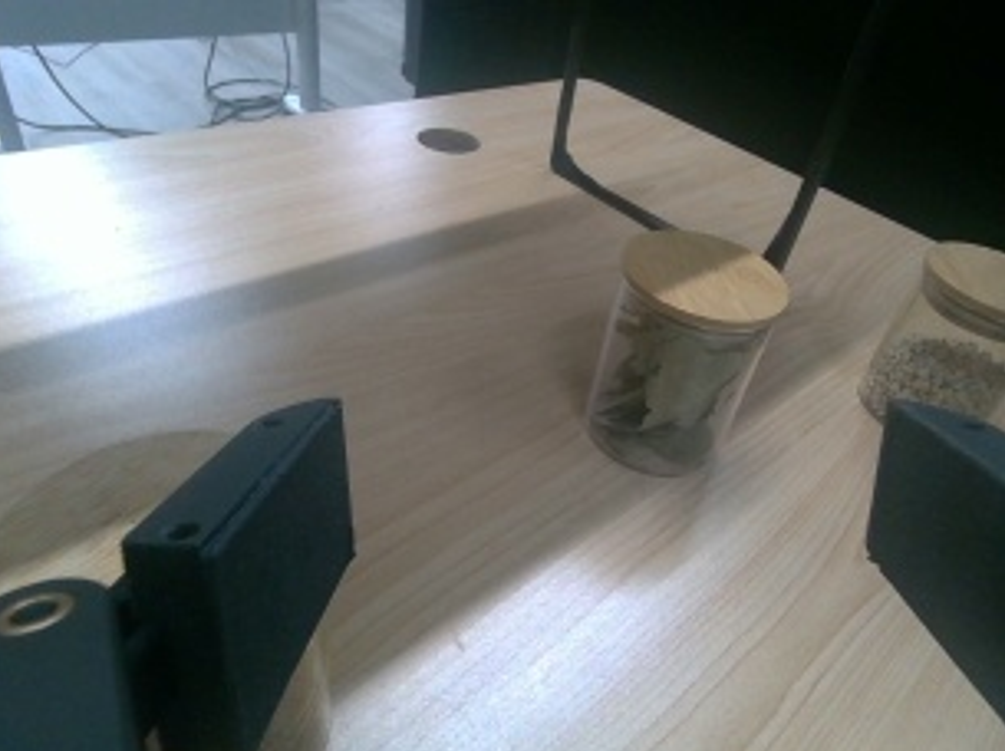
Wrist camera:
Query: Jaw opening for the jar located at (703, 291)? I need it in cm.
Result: 5.8
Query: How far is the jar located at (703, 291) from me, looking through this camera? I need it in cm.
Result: 26.8
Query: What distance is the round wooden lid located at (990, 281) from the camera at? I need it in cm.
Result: 32.4
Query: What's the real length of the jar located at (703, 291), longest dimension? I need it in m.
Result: 0.101
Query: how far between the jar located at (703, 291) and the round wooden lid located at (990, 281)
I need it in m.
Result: 0.154
